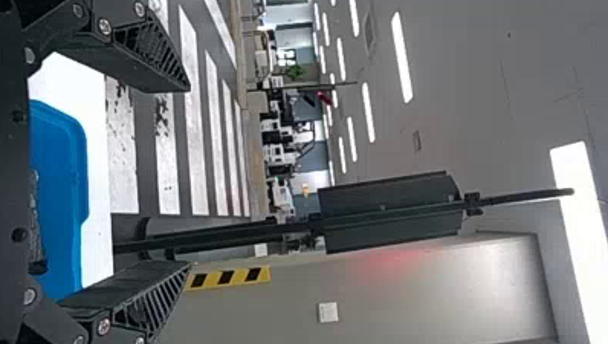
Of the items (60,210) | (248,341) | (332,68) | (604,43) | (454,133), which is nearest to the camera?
(60,210)

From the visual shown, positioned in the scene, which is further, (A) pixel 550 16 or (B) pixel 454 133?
(B) pixel 454 133

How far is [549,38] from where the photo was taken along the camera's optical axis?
2.035 m

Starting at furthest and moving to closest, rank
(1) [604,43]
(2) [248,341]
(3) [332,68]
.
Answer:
1. (3) [332,68]
2. (2) [248,341]
3. (1) [604,43]

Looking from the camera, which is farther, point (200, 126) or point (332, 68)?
point (332, 68)

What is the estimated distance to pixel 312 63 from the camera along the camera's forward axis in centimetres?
657.6

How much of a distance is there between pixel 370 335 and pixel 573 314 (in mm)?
1269

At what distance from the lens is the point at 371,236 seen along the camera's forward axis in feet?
5.649

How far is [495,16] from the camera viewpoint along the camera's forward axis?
2.517 metres

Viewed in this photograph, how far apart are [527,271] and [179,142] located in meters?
2.952

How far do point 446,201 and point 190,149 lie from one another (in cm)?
245.9

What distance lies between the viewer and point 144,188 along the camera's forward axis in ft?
7.622

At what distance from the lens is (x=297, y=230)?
1.700m

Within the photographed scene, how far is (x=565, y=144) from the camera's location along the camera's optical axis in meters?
1.947

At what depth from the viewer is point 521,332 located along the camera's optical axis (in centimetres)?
221.6

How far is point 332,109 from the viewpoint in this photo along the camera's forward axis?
6422 mm

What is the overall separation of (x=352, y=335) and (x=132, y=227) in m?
1.628

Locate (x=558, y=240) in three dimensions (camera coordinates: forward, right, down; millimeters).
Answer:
(2117, 1653, 447)

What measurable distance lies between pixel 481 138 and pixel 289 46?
15.814 feet

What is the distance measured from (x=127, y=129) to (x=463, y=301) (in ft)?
8.358

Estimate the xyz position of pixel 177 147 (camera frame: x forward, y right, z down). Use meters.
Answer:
(2.981, -1.130, -0.220)

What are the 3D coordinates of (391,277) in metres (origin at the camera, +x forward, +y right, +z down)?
(2.303, 0.614, 0.737)

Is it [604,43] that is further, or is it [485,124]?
[485,124]
